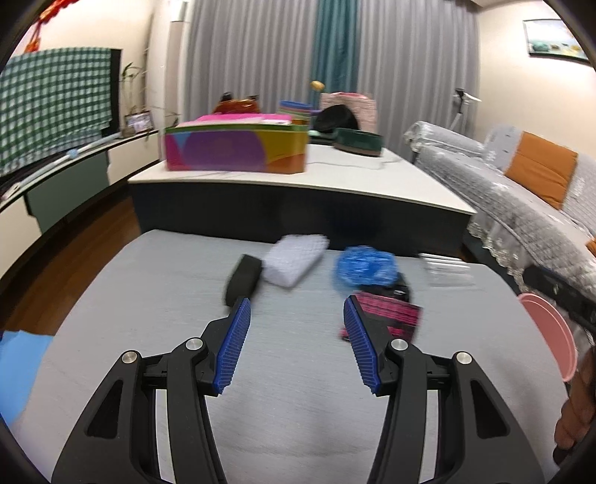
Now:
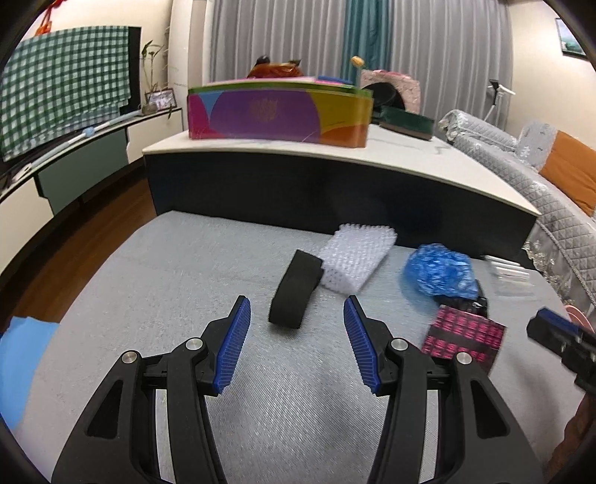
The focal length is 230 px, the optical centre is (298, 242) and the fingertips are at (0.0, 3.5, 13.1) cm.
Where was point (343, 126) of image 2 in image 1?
[284, 156]
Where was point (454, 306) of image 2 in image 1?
[373, 292]
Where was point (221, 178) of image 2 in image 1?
[191, 203]
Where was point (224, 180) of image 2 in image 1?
[194, 204]
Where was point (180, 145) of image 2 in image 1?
[158, 176]
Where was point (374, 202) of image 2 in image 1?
[314, 215]
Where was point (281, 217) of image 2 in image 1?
[238, 231]
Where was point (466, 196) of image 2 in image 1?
[399, 205]
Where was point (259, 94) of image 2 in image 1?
[219, 134]
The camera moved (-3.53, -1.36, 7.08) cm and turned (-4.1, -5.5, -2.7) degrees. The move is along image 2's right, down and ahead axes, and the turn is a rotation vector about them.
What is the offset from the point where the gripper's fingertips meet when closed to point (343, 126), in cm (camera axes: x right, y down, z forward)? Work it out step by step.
Match in image 1: (284, 156)
Lens distortion: too large to triangulate
Depth by eye ~ 23.2 cm
Right of the camera ~ 5.1 cm
Down from the camera ~ -13.2 cm
Offset = (right, down, depth) - fingertips = (5.1, -13.2, 23.2) - (0.0, 3.5, 13.1) = (5.1, -16.7, 10.1) cm
Between the fingers? no
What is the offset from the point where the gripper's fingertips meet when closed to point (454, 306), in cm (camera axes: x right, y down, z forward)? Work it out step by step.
Match in image 1: (373, 292)
Lens distortion: too large to triangulate
Depth by eye ~ 17.9 cm
Right of the camera ~ 15.2 cm
Down from the camera ~ 6.2 cm
Offset = (right, down, depth) - fingertips = (15.2, 6.2, 17.9) - (0.0, 3.5, 13.1) = (15.2, 2.7, 4.8) cm
Between the fingers? no
